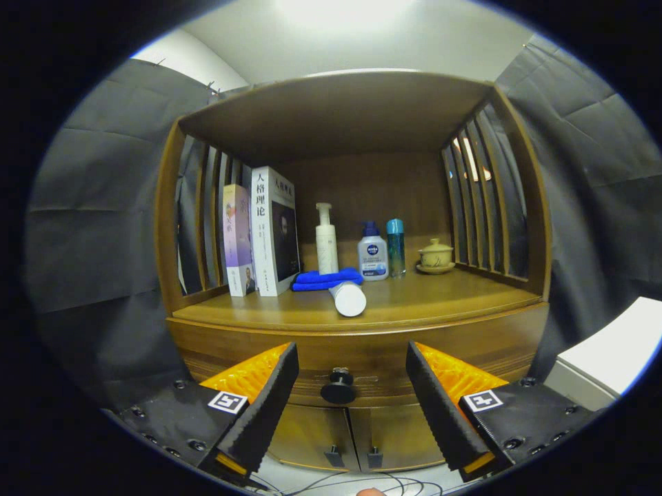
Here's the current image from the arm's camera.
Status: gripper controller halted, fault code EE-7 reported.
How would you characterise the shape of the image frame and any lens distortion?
Circular fisheye view with dark corners
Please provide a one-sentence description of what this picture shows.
A gripper faces a wooden cabinet whose shelf holds two books, several bottles, a blue cloth, a white cylindrical item and a small lidded cup.
Of point (322,424) and the small white bottle near (374,253), which has the smaller depth? Reply in plain English.
Between the small white bottle near (374,253) and point (322,424), the nearer to the camera turns out to be point (322,424).
Need to know the nearer one: the white tube near (348,297) or the saucer near (435,269). Reply in plain English.
Of the two, the white tube near (348,297) and the saucer near (435,269), the one nearest the camera is the white tube.
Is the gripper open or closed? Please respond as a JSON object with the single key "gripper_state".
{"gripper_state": "open"}
Give me the range from the camera to the white pump bottle near (325,240). [cm] Roughly is fine. Reply in plain English.
From the viewpoint of this photo, the white pump bottle near (325,240) is 49 cm away.
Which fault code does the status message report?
EE-7
Range to the folded blue cloth near (325,278) in cm? Roughly is fine. Reply in plain English.
Measured from the camera, the folded blue cloth near (325,278) is 42 cm away.
